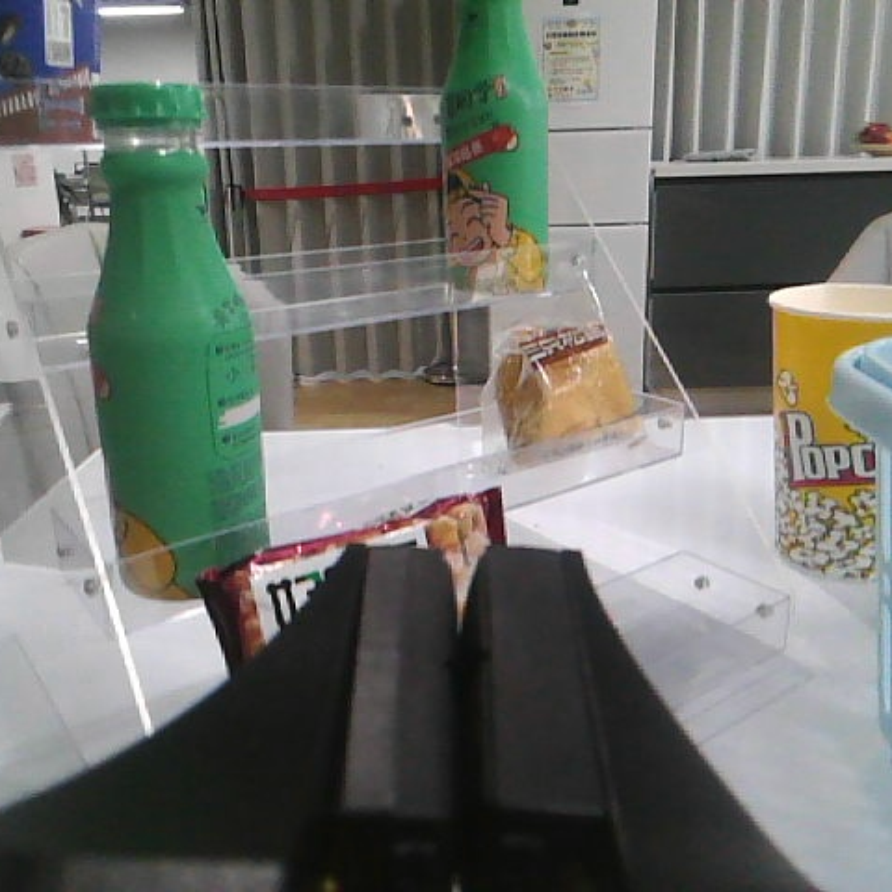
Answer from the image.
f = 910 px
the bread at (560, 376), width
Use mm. 74
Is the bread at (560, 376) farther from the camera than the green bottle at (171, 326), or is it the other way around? bread
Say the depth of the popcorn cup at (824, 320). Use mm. 553
